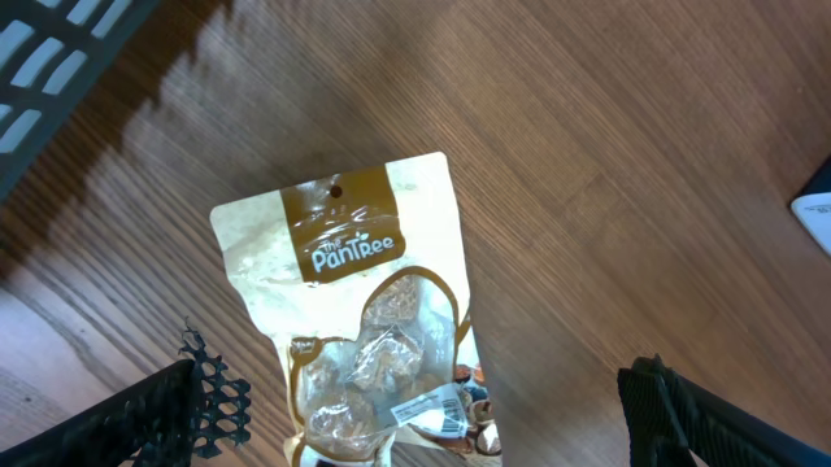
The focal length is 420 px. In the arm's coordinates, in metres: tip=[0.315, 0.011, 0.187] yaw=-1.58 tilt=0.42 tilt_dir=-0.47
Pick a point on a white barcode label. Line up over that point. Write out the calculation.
White barcode label: at (429, 409)
Where the gripper would land: (360, 265)
Offset right in the picture ≈ 0.043 m
Offset up in the picture ≈ -0.094 m
Picture right, in the arm's axes = (cos(yaw), sin(yaw)) = (cos(-1.58), sin(-1.58)) = (-0.009, -1.000)
Picture up, in the arm's axes = (-sin(yaw), cos(yaw)) = (1.000, -0.009)
Move = offset right × picture right + offset up × picture up = 0.043 × (-0.009, -1.000) + (-0.094) × (1.000, -0.009) = (-0.094, -0.042) m
Goal = tip + move = (0.315, 0.011) + (-0.094, -0.042) = (0.221, -0.031) m
Distance to move = √((-0.094)² + (-0.042)²) = 0.103 m
Lined up before the move (within 0.02 m)? 0.103 ≥ 0.02, so no
